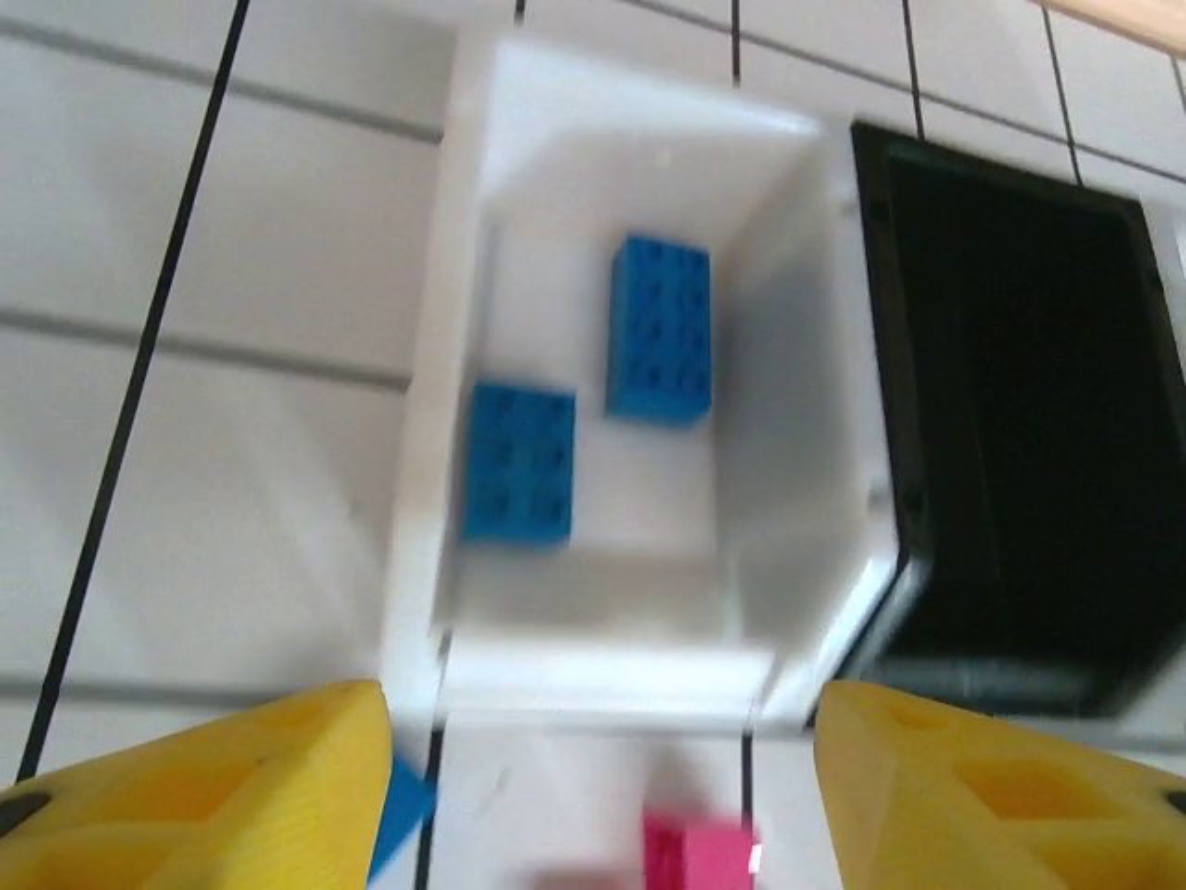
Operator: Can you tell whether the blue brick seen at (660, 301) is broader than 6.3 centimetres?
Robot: No
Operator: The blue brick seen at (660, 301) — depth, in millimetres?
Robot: 253
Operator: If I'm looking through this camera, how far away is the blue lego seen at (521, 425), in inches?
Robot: 8.8
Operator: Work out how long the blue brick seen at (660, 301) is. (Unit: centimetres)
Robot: 6.5
